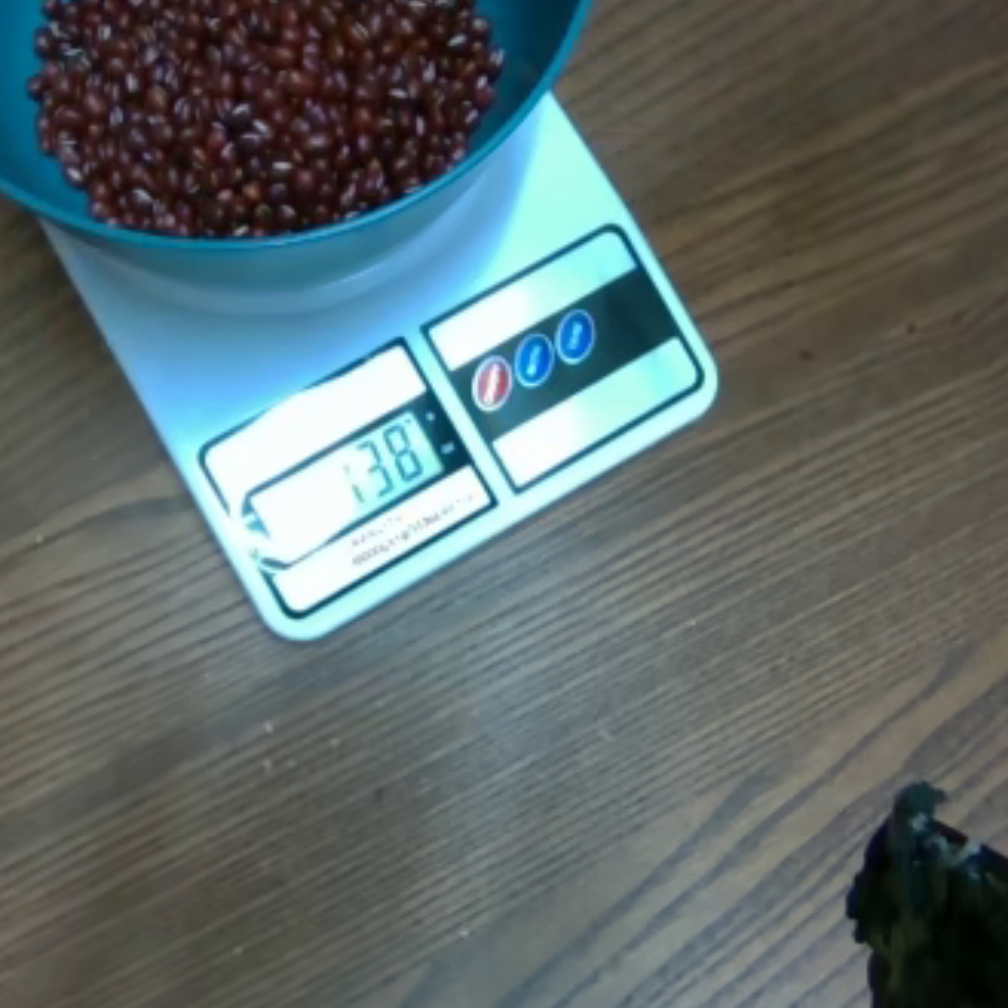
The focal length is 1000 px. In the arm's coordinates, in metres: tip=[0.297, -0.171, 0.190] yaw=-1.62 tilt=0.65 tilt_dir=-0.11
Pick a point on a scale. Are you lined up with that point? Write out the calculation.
Scale: at (390, 402)
Where the gripper would land, going straight down: (372, 757)
Offset right in the image ≈ 0.004 m
Offset up in the image ≈ 0.100 m
Image right, in the arm's axes = (cos(yaw), sin(yaw)) = (cos(-1.62), sin(-1.62)) = (-0.049, -0.999)
Image up, in the arm's axes = (-sin(yaw), cos(yaw)) = (0.999, -0.049)
Move = offset right × image right + offset up × image up = 0.004 × (-0.049, -0.999) + 0.100 × (0.999, -0.049) = (0.100, -0.009) m
New position = tip + move = (0.297, -0.171) + (0.100, -0.009) = (0.397, -0.180) m
Length of the move = √(0.100² + (-0.009)²) = 0.100 m
Lined up (within 0.02 m)? 0.100 ≥ 0.02, so no
